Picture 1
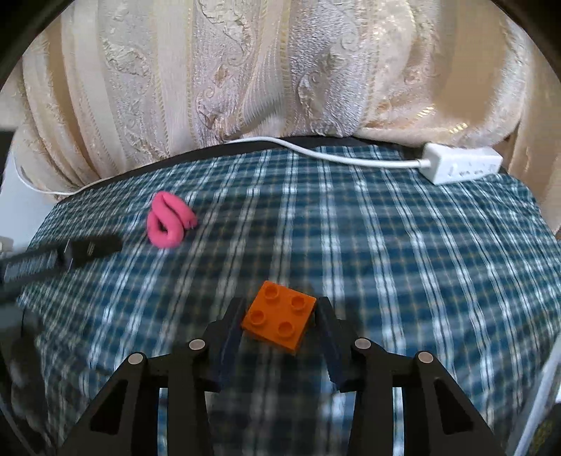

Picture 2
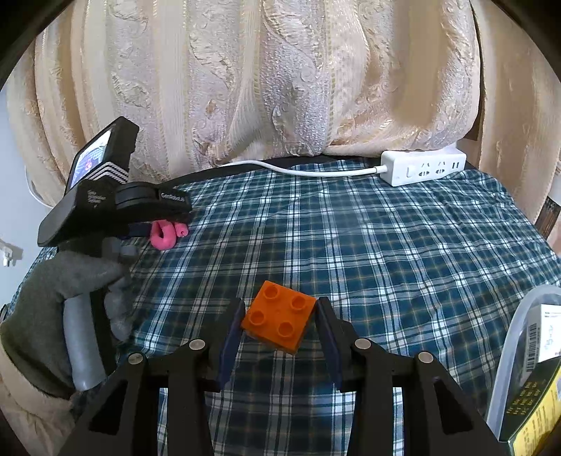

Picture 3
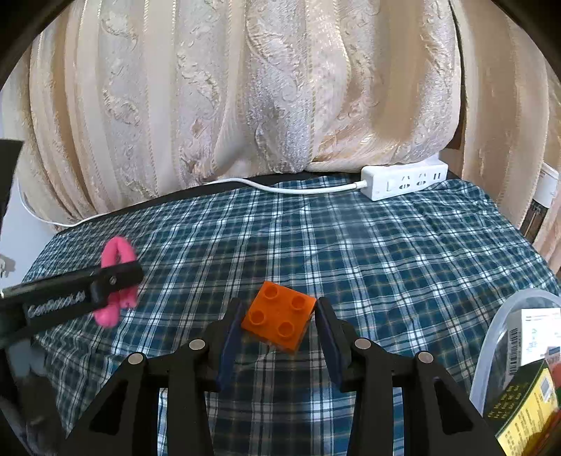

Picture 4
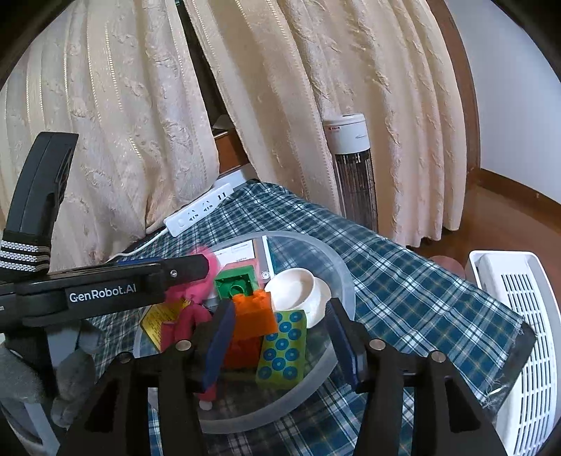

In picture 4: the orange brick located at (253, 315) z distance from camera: 137 millimetres
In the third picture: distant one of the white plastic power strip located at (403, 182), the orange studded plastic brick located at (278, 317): The white plastic power strip
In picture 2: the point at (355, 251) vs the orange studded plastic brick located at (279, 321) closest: The orange studded plastic brick located at (279, 321)
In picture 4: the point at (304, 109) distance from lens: 412 millimetres
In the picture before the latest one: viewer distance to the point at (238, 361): 139 millimetres
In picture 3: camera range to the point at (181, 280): 212 millimetres
